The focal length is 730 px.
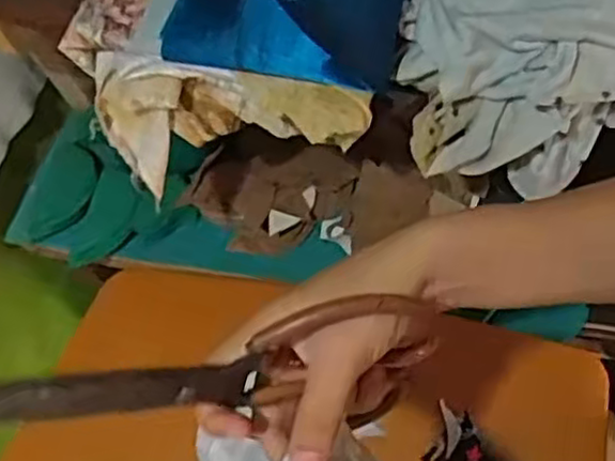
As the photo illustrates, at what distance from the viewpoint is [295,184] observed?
0.819 metres

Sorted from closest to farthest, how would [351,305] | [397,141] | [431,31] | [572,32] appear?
1. [351,305]
2. [572,32]
3. [431,31]
4. [397,141]

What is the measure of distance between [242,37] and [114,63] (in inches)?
4.57

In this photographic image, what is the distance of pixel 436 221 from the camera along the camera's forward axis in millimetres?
336

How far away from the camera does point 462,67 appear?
52.1 centimetres

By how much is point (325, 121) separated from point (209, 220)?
313 mm

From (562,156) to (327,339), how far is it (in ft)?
1.032

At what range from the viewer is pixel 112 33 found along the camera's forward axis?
600 millimetres

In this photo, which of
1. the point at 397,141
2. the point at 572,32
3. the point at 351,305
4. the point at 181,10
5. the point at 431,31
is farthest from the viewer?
the point at 397,141

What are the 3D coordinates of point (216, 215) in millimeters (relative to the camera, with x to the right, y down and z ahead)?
(-95, -17, 826)

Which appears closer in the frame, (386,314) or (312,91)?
(386,314)

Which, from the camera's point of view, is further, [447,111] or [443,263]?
[447,111]

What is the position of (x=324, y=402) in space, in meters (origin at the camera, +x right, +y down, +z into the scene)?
(0.008, 0.071, 0.309)

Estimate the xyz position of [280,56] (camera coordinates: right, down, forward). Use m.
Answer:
(-0.018, -0.131, 0.560)

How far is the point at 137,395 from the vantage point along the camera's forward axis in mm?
311

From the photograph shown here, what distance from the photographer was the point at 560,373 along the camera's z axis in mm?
586

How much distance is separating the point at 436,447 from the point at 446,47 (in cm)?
30.7

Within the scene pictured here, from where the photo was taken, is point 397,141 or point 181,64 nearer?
point 181,64

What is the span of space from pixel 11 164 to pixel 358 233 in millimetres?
460

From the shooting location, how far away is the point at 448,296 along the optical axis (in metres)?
0.347

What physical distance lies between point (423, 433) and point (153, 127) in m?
0.334

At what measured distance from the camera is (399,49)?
55.7 cm

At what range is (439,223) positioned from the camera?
33.5 cm
